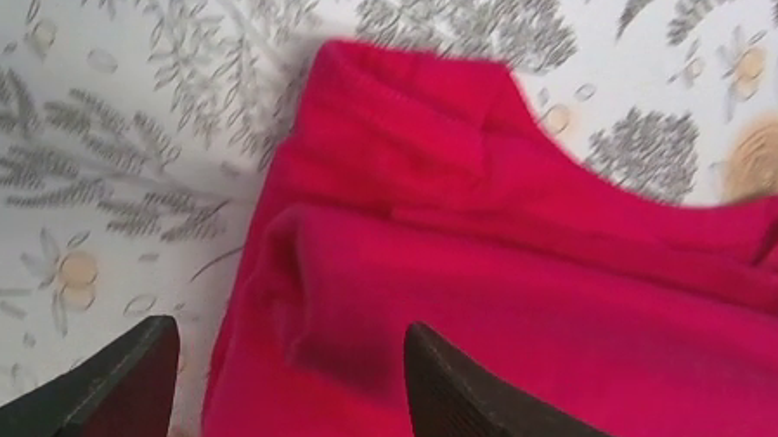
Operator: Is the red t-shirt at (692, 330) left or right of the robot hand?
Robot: Right.
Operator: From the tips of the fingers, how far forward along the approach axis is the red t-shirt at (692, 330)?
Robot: 38 millimetres.
